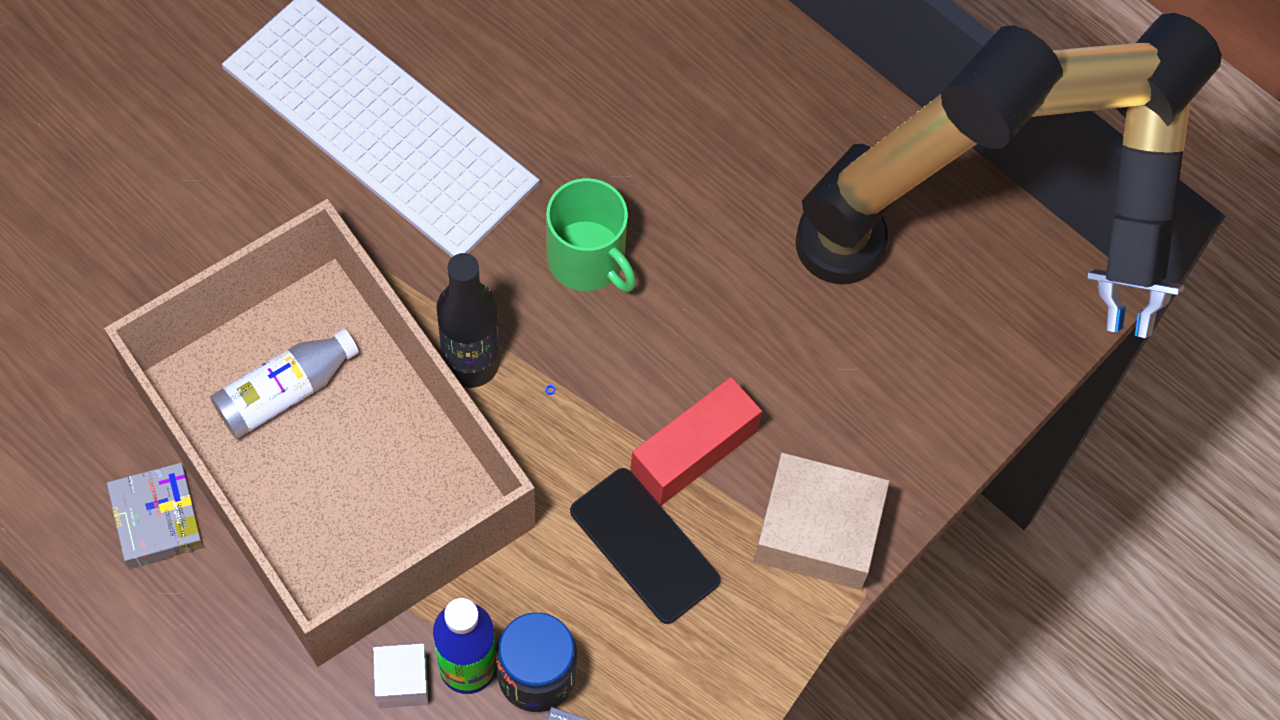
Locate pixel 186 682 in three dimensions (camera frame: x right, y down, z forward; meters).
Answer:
(-0.448, 0.319, 2.136)

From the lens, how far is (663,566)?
219.3 cm

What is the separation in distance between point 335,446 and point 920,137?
68.5cm

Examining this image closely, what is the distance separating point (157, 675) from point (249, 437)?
262 millimetres

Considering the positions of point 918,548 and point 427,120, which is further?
point 427,120

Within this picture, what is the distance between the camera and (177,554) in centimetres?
218.0

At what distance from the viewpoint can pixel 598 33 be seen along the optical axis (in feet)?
8.030

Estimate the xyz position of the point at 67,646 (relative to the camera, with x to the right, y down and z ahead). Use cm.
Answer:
(-77.4, 38.8, 292.4)

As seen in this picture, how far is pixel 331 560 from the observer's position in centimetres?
218.7

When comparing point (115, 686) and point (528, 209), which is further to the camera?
point (115, 686)

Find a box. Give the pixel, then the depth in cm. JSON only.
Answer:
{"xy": [155, 516], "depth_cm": 217.1}

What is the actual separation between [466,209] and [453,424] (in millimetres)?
246

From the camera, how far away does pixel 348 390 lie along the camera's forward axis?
7.417 ft

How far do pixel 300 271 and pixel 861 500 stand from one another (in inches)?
25.20

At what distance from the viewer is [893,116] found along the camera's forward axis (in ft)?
7.939

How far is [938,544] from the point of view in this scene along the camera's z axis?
3030 mm

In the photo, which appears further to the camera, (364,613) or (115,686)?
(115,686)

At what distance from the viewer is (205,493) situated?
7.165 feet
